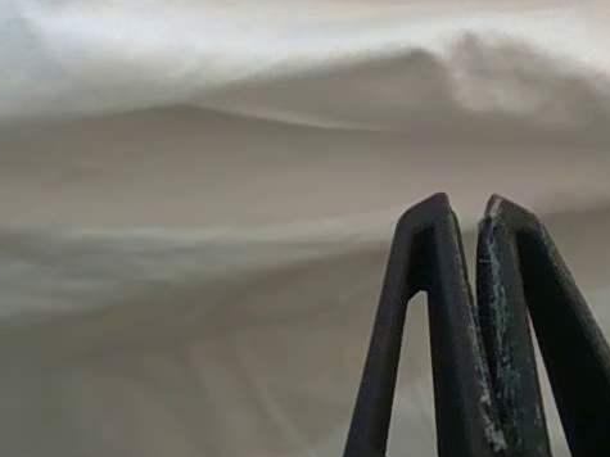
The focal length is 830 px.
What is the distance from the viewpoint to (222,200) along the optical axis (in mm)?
231

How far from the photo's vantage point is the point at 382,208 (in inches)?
9.56

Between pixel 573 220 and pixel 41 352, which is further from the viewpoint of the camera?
pixel 41 352

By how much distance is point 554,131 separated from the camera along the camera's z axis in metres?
0.227

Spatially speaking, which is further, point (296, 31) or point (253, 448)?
point (253, 448)

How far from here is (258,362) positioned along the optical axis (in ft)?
1.195

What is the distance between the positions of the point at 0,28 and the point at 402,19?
0.289ft

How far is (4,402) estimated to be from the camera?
0.425 metres

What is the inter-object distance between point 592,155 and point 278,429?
0.198 metres

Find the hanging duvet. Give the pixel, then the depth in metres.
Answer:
(168, 177), 0.224 metres

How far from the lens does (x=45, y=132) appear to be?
205 millimetres

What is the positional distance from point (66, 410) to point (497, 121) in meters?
0.278

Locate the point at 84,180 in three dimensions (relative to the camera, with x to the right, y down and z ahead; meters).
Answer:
(-0.054, -0.012, 0.219)

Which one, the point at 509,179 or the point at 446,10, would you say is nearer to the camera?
the point at 446,10

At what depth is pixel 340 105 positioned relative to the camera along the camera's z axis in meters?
0.203

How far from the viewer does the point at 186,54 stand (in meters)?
0.188

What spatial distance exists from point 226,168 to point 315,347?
145 mm

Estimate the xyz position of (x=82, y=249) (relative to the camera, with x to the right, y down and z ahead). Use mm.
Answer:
(-57, 6, 229)
